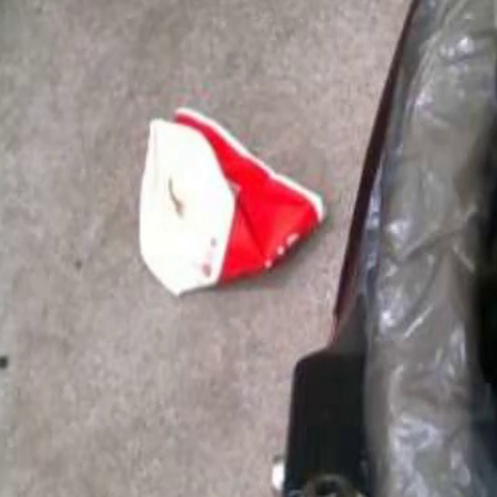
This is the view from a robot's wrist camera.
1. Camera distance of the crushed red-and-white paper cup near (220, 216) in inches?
20.1 inches.
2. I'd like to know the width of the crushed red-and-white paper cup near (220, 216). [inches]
5.0 inches.
